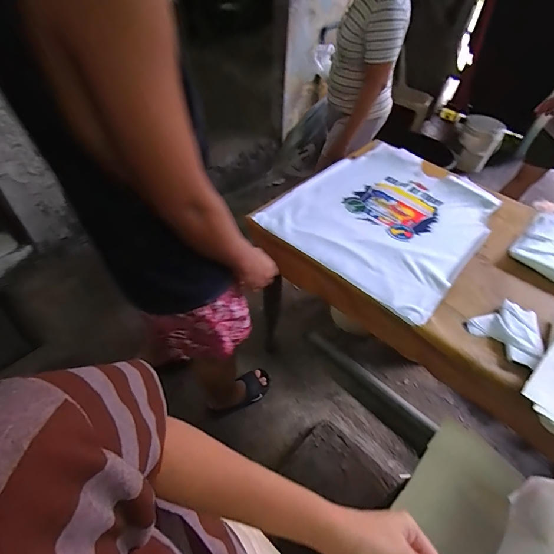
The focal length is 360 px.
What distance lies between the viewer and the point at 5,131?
138.9 centimetres

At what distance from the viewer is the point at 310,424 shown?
1370mm

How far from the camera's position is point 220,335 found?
83.0 centimetres

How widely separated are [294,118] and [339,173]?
1385 millimetres

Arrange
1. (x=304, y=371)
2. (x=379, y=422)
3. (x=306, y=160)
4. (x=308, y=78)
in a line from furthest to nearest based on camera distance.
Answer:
(x=308, y=78) → (x=306, y=160) → (x=304, y=371) → (x=379, y=422)

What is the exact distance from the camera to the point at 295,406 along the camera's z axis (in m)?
1.44

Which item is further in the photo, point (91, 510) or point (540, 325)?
point (540, 325)

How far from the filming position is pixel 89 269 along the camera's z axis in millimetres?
1615

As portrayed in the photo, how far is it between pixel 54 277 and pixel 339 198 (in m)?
1.34

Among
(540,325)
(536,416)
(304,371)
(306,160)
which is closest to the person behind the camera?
(536,416)

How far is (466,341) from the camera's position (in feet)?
2.65

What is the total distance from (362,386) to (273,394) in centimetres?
38.4

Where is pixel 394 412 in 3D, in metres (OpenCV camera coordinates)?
(0.466, 0.536, 1.426)

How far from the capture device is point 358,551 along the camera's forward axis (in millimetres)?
330

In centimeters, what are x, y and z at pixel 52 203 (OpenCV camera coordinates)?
(-102.8, -33.5, 164.5)

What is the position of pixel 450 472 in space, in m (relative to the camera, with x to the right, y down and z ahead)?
(0.367, 0.413, 0.760)

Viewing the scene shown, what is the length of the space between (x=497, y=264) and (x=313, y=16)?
75.12 inches

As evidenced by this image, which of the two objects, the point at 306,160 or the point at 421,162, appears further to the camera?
the point at 306,160

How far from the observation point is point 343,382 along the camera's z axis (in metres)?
1.57

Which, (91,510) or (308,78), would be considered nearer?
(91,510)

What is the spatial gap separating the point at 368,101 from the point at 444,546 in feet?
4.99

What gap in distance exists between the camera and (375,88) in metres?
1.46

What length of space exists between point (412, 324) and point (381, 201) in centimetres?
48.0
